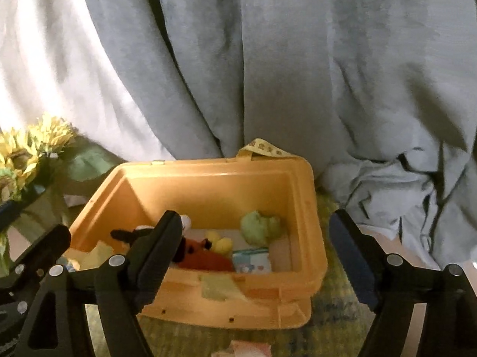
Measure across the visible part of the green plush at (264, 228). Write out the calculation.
True size ~ 6.4 cm
Edge pixels: (240, 228), (281, 228)
Apparent size = 281 - 240 = 41 px
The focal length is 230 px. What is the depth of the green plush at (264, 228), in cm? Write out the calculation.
Distance from the camera = focal length * true size / apparent size = 230 * 6.4 / 41 = 35.9 cm
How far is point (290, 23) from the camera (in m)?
0.22
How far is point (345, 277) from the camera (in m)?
0.29
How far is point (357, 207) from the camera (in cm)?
38.4
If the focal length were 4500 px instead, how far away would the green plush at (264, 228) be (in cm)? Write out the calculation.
Distance from the camera = focal length * true size / apparent size = 4500 * 6.4 / 41 = 702.4 cm
